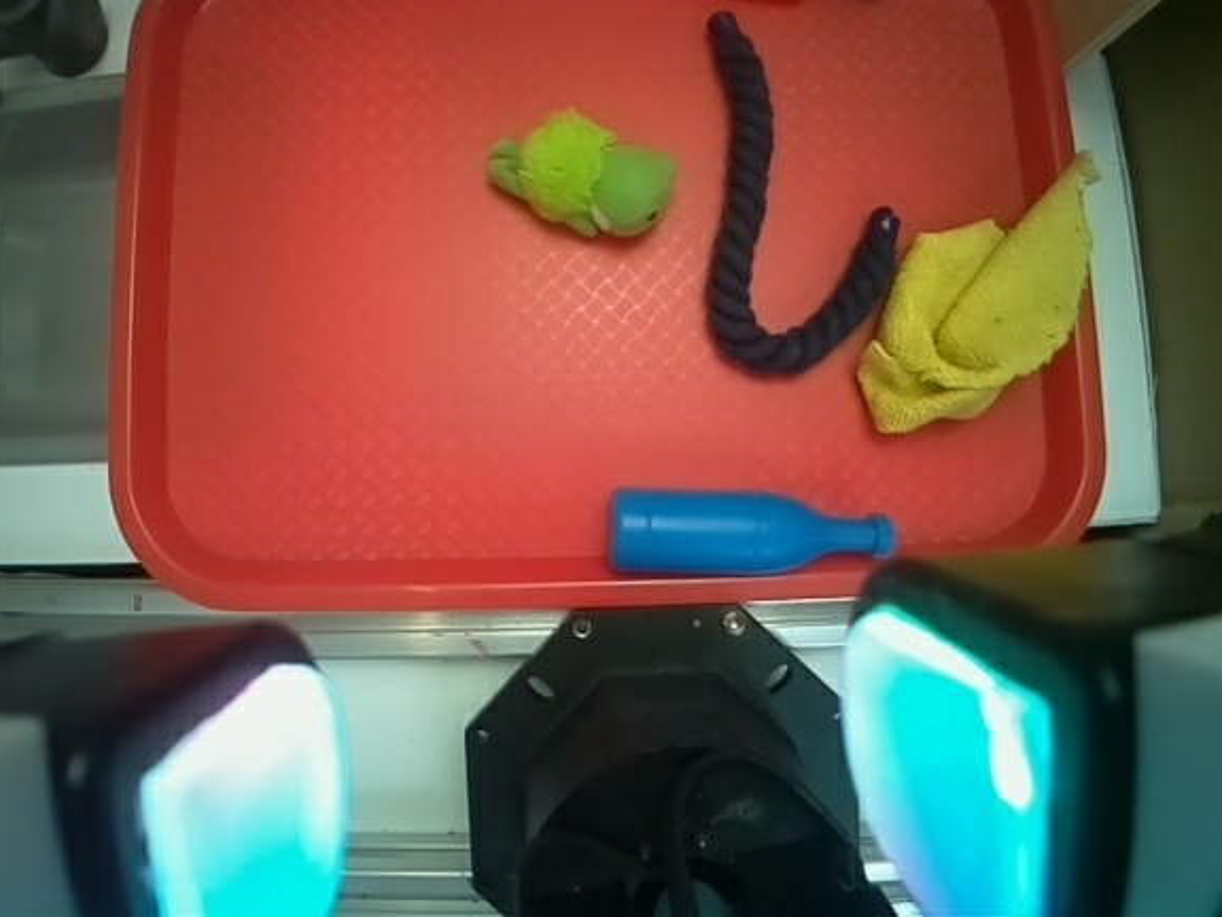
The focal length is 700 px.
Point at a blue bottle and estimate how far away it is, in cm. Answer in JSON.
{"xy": [739, 531], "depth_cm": 26.3}
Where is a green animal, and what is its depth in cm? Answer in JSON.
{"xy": [586, 177], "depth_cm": 26.1}
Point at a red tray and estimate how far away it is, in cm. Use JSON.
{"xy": [340, 410], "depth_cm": 29.1}
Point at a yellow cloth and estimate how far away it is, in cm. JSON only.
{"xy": [979, 308], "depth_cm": 27.9}
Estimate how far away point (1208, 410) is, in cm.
27.5
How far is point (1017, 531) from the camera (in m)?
0.287
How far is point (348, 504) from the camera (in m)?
0.289
